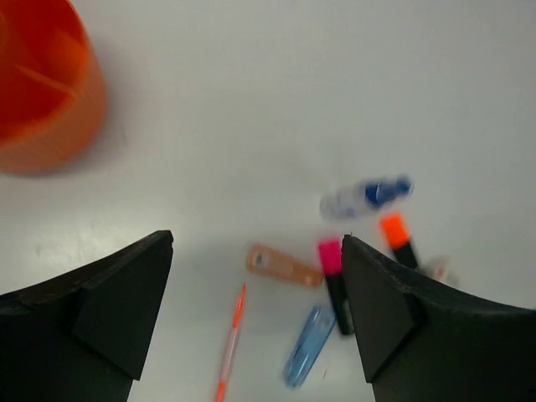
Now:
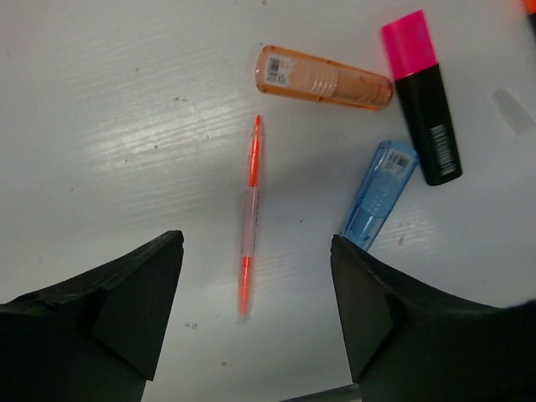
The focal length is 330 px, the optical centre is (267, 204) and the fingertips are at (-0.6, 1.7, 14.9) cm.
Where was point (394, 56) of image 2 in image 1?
[324, 260]
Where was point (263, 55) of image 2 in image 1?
[253, 250]
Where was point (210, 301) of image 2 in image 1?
out of view
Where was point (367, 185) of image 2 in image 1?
[307, 332]
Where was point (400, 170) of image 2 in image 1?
[326, 325]
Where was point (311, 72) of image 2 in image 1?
[279, 262]
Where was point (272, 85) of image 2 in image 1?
[257, 266]
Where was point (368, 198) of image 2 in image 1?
[307, 341]
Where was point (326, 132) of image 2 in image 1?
[283, 297]
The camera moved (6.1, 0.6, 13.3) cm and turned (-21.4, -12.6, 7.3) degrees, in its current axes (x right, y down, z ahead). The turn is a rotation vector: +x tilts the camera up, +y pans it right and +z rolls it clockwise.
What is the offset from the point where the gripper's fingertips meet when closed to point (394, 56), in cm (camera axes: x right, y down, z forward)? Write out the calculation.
Same point in image 1: (324, 260)
Lens distortion: small
Without the rotation = (324, 260) rotated by (21.4, 12.6, -7.3) degrees = (404, 121)
Shift in y = 121 − 56 = 65 px
Pixels from centre = 121 − 204 = -83 px
Depth = (focal length × move down − pixels from centre × move ahead) / shift = (330 × 0.6 − (-83) × 13.3) / 65 = (198 − (-1103.9)) / 65 = 1301.9 / 65 = 20.0 cm
Right of the camera = (x − centre x) × depth / focal length = (394 − 267) × 20.0 / 330 = 7.7 cm
Down from the camera = (y − centre y) × depth / focal length = (56 − 204) × 20.0 / 330 = -9.0 cm
Offset = (right, down, depth) − fingertips = (7.7, -9.0, 20.0) − (-0.6, 1.7, 14.9) = (8.3, -10.7, 5.1) cm
Is that point where the fingertips would close? no
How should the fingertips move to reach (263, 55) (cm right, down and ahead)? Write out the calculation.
Same point in image 1: (253, 250)
Lens distortion: small
Without the rotation = (253, 250) rotated by (21.4, 12.6, -7.3) degrees = (325, 121)
Shift in y = 121 − 55 = 66 px
Pixels from centre = 121 − 204 = -83 px
Depth = (focal length × move down − pixels from centre × move ahead) / shift = (330 × 0.6 − (-83) × 13.3) / 66 = (198 − (-1103.9)) / 66 = 1301.9 / 66 = 19.7 cm
Right of the camera = (x − centre x) × depth / focal length = (263 − 267) × 19.7 / 330 = -0.2 cm
Down from the camera = (y − centre y) × depth / focal length = (55 − 204) × 19.7 / 330 = -8.9 cm
Offset = (right, down, depth) − fingertips = (-0.2, -8.9, 19.7) − (-0.6, 1.7, 14.9) = (0.4, -10.6, 4.8) cm
Is that point where the fingertips would close? no
